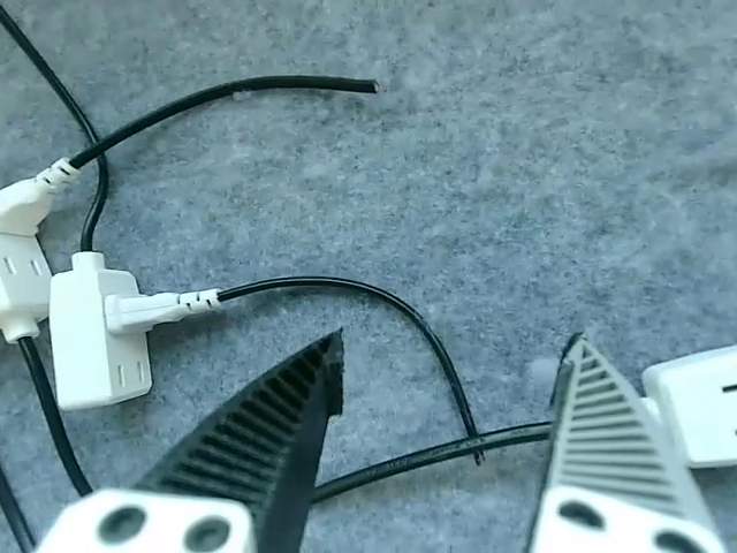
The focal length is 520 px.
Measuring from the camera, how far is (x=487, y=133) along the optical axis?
184mm

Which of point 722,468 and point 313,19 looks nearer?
point 722,468

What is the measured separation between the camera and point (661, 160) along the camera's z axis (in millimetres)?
169

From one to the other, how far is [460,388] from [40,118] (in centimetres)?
21.4

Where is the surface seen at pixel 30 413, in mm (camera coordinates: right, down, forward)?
(-141, 56, 219)

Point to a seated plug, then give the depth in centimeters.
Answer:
[143, 309], 18.5 centimeters

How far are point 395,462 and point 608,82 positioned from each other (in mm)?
146

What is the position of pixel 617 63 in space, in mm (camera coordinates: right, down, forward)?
(84, -72, 176)

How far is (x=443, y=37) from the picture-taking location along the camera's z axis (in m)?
0.19

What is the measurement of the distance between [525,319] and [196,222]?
131 mm

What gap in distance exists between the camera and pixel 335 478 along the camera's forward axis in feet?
0.61

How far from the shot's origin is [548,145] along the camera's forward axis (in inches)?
7.03

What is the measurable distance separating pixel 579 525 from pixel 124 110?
0.23 meters

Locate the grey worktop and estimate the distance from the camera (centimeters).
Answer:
(554,150), 17.8 centimeters

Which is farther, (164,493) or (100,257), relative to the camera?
(100,257)

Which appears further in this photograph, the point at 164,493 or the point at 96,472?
the point at 96,472

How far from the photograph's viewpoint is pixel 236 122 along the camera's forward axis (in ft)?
0.68

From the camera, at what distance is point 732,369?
14.8 cm

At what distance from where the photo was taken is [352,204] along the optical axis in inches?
7.62
